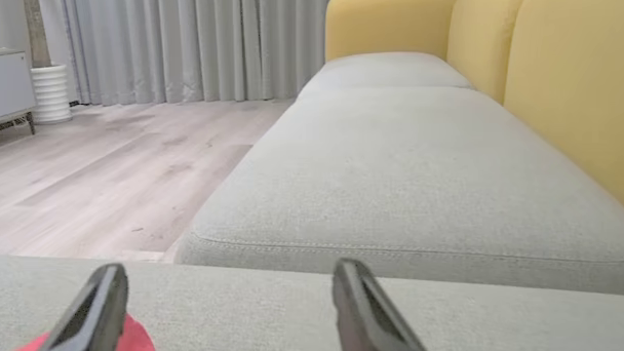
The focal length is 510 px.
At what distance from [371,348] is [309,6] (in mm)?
3737

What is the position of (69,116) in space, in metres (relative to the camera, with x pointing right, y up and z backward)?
(-1.658, 0.418, -3.327)

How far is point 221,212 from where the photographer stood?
0.651 meters

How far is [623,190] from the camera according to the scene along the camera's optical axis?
0.758 metres

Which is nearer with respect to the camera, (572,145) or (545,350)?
(545,350)

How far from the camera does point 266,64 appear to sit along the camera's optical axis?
3.759m

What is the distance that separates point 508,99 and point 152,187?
120.4 cm

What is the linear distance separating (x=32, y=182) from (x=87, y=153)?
46.1 cm

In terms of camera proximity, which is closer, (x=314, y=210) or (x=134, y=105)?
(x=314, y=210)

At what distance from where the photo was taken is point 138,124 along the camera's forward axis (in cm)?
306.1

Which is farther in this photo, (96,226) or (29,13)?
(29,13)

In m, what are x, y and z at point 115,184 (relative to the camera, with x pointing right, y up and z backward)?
(-0.779, -0.029, -1.934)

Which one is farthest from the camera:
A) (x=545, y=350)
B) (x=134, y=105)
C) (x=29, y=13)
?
(x=134, y=105)

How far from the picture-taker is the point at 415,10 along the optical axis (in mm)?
2706

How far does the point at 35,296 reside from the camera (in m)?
0.380

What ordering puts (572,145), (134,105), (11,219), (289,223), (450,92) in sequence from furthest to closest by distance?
(134,105) > (11,219) > (450,92) > (572,145) > (289,223)

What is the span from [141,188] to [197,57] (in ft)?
6.981

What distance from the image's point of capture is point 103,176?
6.640 ft

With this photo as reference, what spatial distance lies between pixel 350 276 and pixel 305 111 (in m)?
1.161

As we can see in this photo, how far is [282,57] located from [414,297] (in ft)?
11.416

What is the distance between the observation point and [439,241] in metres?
0.577

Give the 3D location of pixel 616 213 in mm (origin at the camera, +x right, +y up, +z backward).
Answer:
(346, -47, -645)

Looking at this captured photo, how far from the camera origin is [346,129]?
98.2 cm
